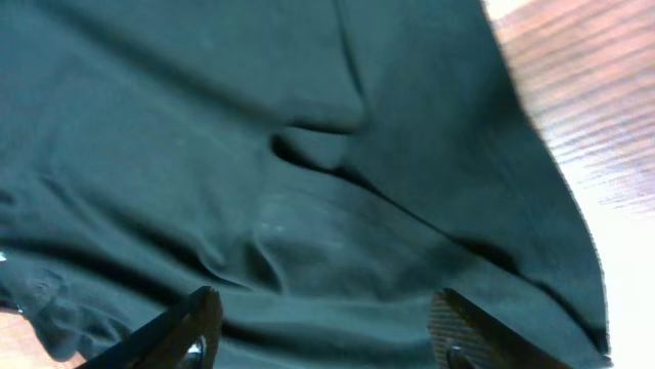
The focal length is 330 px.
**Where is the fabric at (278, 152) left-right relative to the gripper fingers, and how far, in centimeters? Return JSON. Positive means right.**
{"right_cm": -2.6}

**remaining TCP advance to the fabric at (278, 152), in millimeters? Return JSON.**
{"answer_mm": 101}

